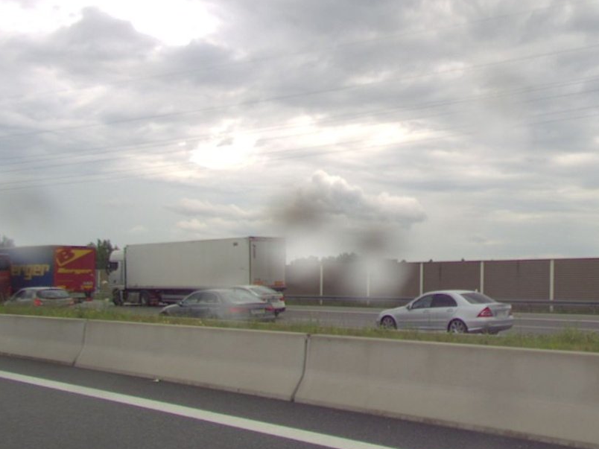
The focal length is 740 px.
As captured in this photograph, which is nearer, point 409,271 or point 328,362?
point 328,362

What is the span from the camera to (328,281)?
2176 inches

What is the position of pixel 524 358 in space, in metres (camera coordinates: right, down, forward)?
(2.08, 1.21, 6.62)

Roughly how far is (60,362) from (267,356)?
566 centimetres

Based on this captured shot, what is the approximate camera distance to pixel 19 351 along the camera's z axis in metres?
15.5

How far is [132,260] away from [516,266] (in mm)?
25001

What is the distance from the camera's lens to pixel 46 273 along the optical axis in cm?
4905

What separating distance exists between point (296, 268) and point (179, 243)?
8.55 metres

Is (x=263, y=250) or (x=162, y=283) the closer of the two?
(x=263, y=250)

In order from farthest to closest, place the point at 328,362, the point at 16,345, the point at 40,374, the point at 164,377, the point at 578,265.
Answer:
the point at 578,265
the point at 16,345
the point at 40,374
the point at 164,377
the point at 328,362

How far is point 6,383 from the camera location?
11873mm

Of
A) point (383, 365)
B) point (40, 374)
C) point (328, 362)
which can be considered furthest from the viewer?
point (40, 374)

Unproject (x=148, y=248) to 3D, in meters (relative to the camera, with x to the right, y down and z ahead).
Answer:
(-9.41, 1.56, 49.92)

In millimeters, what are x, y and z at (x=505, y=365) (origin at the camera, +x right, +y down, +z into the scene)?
(1940, 1291, 6763)

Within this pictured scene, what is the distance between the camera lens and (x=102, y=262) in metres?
49.5

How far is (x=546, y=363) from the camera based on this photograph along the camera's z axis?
21.1ft

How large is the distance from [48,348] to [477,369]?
390 inches

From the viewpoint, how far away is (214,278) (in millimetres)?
44036

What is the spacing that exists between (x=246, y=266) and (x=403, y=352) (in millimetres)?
34187

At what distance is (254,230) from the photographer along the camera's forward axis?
41.3 meters

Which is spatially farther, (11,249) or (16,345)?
(11,249)

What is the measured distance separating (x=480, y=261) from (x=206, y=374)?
36.1 meters

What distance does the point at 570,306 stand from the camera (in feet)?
123
